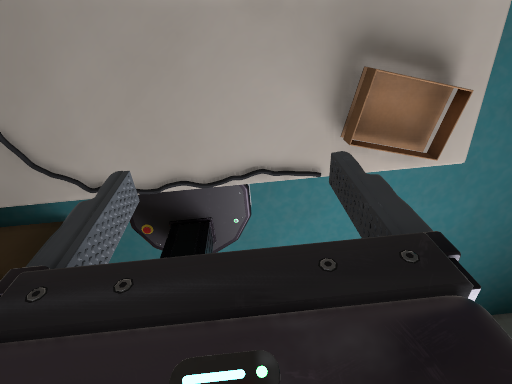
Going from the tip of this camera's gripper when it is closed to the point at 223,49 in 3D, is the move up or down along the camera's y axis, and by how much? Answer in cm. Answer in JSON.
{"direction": "up", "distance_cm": 23.0}

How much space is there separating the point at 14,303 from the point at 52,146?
0.584m

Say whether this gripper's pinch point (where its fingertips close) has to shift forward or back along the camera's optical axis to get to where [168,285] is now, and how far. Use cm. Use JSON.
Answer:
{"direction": "back", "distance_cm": 9.4}

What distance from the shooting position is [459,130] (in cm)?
57.1

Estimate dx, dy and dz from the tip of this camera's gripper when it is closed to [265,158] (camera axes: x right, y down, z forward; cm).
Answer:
(3.2, -5.9, 41.2)

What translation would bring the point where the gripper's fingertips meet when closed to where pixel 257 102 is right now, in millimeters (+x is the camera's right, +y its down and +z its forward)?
(16, -155, 360)

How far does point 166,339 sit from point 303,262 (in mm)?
36

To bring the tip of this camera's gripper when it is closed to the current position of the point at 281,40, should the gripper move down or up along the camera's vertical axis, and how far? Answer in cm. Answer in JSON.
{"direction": "up", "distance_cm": 24.4}

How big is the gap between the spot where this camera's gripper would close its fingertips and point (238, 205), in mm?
1019

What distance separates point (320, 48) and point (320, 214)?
1135 mm

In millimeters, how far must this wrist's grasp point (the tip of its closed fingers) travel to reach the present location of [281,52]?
400

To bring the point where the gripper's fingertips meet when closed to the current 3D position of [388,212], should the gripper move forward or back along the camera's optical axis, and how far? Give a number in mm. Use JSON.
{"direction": "back", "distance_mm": 55}

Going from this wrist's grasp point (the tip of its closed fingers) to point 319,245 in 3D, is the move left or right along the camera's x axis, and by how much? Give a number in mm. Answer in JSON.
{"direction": "right", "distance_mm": 30}

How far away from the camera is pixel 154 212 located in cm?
117.0

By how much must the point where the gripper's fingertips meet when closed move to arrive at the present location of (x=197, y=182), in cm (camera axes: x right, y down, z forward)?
(-10.8, -1.1, 42.8)

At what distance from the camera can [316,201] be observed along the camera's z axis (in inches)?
58.91

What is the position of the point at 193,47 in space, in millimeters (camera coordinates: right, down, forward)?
(-104, -240, 475)

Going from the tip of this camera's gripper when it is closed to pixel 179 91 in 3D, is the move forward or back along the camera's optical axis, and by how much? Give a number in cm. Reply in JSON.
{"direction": "forward", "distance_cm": 34.3}

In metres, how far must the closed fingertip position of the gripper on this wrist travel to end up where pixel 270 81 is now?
0.394

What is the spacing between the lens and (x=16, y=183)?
56.9cm
